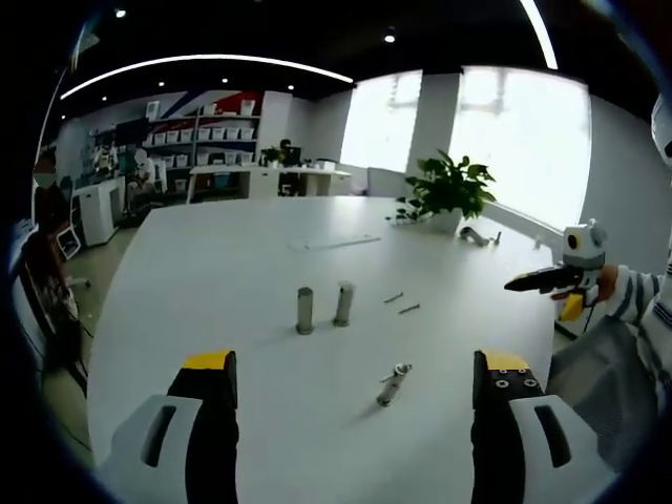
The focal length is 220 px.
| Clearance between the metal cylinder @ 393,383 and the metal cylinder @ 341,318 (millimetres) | 125 |
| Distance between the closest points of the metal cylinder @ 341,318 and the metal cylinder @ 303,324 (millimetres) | 37 |
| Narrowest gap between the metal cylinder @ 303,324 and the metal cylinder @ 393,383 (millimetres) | 128 |
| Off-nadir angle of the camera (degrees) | 66 |
